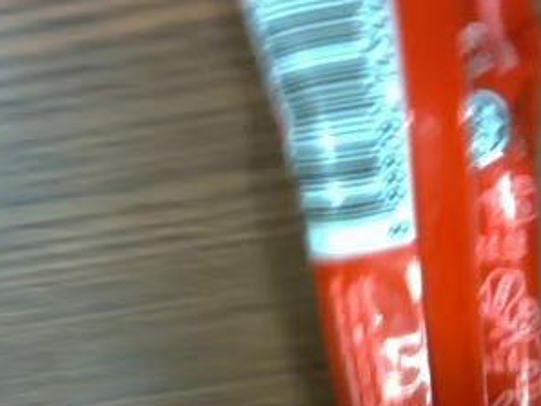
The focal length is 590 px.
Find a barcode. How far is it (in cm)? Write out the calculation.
Position in the image: (318, 9)
Opposite edges: (280, 116), (404, 101)
Span in pixels = sqrt((404 - 280)^2 + (116 - 101)^2) = 125 px
True span ≈ 1.5 cm
Depth = focal length * true span / span in pixels = 590 * 1.5 / 125 = 7.1 cm
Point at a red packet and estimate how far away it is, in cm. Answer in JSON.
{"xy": [398, 46], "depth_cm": 6.9}
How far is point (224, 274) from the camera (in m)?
0.084
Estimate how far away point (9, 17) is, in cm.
7.3
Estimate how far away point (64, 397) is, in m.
0.090
